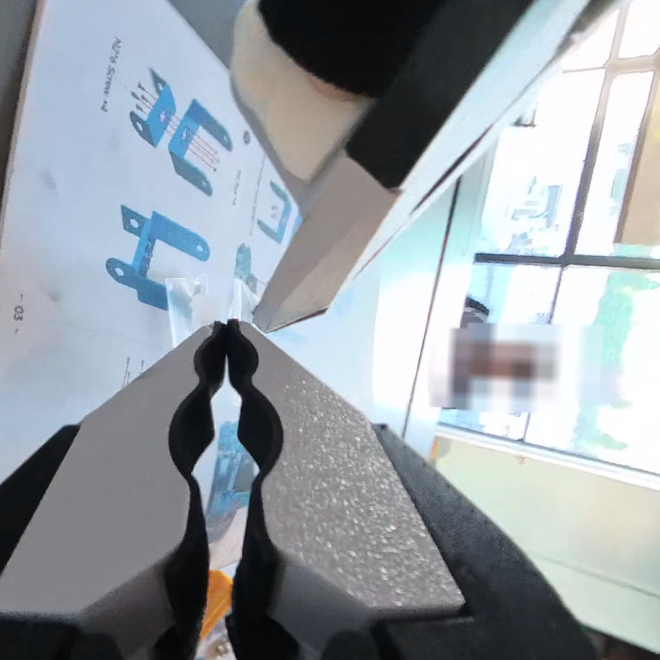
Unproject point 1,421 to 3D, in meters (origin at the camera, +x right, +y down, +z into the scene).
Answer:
(-0.081, 0.023, 0.107)

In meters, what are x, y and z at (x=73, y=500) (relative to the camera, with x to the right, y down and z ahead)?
(-0.041, 0.027, 0.071)

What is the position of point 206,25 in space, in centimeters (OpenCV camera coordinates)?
(-4.5, -10.3, 17.6)

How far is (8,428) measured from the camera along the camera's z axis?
4.29 inches

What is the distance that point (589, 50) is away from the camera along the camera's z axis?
370.6 cm

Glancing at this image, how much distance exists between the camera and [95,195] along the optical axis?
0.14m

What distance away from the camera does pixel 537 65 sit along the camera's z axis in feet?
0.37

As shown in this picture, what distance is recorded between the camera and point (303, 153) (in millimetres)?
121

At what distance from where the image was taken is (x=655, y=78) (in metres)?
3.56

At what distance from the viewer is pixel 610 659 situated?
290.2cm

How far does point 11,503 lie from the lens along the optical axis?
0.07m

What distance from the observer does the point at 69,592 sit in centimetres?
5.7
